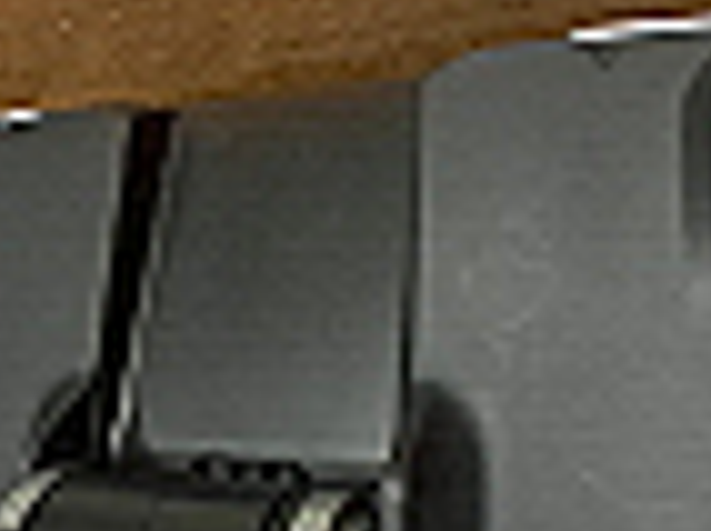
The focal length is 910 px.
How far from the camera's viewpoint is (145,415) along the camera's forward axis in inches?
21.09

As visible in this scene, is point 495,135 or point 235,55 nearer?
point 495,135

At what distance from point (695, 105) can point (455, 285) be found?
13.9 cm

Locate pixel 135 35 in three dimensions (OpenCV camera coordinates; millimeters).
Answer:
(-210, -221, 849)

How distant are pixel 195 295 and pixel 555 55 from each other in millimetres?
248

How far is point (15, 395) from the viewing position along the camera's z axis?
21.18 inches

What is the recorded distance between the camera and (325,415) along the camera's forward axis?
49.7 cm

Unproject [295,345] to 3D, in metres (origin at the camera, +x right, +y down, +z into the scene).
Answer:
(-0.035, 0.046, 0.520)

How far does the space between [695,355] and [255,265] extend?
0.247 metres

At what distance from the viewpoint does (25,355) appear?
1.782 ft

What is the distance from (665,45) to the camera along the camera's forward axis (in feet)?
1.529

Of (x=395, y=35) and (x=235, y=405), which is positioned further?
(x=395, y=35)

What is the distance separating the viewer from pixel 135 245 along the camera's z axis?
562 mm

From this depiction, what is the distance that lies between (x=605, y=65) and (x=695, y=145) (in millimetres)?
60

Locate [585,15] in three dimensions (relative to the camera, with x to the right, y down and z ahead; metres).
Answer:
(0.171, -0.190, 0.719)

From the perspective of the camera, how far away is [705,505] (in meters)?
0.415

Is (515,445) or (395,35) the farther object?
(395,35)

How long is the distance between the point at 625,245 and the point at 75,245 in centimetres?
32.0

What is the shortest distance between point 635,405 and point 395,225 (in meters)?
0.166

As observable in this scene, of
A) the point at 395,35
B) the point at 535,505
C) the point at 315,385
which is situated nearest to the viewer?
the point at 535,505

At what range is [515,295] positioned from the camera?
456mm

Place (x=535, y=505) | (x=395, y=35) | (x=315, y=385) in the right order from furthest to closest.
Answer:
(x=395, y=35), (x=315, y=385), (x=535, y=505)

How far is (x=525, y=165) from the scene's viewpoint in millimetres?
473
